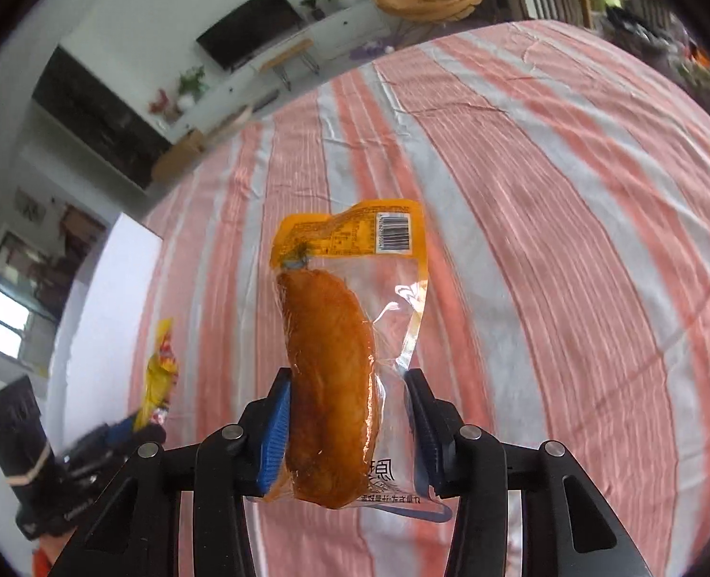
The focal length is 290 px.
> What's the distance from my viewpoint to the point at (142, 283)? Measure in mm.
approx. 381 mm
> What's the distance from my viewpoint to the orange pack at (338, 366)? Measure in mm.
approx. 101 mm
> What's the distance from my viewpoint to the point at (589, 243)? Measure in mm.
approx. 142 mm
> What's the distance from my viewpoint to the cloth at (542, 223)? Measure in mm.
approx. 164 mm
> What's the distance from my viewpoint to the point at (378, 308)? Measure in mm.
approx. 117 mm
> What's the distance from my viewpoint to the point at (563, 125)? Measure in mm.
approx. 185 mm
